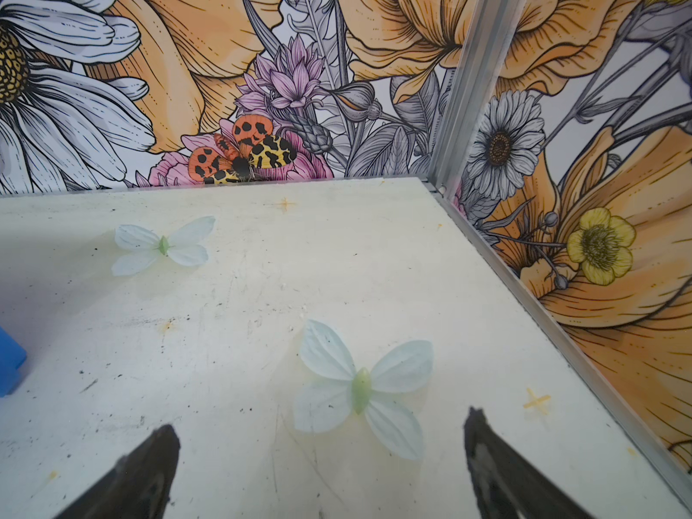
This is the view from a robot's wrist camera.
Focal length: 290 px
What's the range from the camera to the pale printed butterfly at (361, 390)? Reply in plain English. Looks like 20.0 cm.
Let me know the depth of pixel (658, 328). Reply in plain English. It's 25.2 cm away.
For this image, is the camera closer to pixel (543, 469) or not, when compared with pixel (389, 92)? yes
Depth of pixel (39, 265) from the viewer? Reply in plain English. Roughly 25.2 cm.
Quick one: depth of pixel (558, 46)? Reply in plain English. Depth: 31.5 cm.
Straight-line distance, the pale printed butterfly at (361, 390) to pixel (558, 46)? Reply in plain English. Looks like 36.4 cm.
